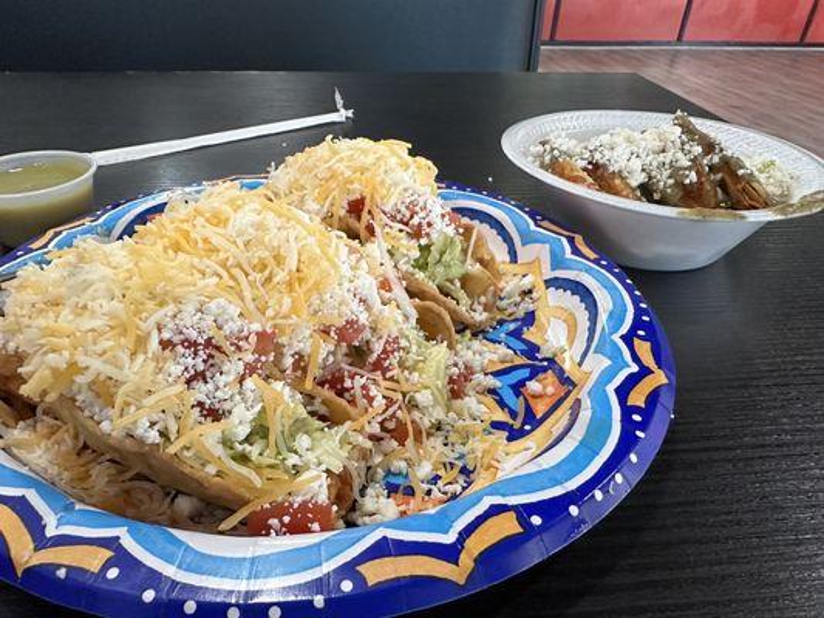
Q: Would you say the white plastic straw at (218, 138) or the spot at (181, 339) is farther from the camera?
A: white plastic straw at (218, 138)
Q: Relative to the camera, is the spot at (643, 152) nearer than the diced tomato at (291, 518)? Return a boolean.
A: False
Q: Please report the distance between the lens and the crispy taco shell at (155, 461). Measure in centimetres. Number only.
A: 30.7
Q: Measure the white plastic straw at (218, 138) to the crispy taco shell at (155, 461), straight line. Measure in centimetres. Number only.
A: 36.9
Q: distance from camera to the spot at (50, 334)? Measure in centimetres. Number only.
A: 31.0
